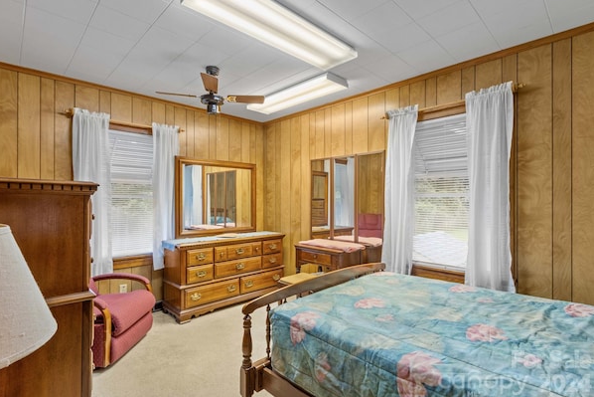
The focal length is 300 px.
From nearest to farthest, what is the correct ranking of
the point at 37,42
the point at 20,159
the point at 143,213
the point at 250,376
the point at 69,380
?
the point at 69,380
the point at 250,376
the point at 37,42
the point at 20,159
the point at 143,213

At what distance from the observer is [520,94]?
2624 mm

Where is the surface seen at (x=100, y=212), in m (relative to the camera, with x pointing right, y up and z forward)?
(-2.15, -0.15, 3.32)

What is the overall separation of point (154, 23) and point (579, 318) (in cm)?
330

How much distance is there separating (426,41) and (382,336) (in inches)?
91.8

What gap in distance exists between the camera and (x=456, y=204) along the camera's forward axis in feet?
9.98

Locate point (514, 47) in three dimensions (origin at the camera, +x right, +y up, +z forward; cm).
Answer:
(186, 130, 261)

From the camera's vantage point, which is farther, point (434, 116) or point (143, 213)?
point (143, 213)

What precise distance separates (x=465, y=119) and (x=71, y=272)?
3.25 m

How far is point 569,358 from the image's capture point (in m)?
1.26

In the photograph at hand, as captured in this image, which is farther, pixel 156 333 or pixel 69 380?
pixel 156 333

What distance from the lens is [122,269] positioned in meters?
3.67

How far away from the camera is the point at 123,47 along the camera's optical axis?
2.59 meters

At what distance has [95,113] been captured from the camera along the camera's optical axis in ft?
11.0

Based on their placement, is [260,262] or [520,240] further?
[260,262]

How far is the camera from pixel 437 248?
3.16m

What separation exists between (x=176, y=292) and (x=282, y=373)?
2255 millimetres

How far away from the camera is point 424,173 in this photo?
3.26 m

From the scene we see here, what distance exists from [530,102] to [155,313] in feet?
14.8

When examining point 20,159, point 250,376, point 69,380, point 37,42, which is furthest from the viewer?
point 20,159

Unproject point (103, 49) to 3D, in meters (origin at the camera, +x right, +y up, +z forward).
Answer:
(-1.68, 1.29, 2.63)

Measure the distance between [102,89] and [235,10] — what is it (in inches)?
92.7

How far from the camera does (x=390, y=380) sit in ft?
4.26
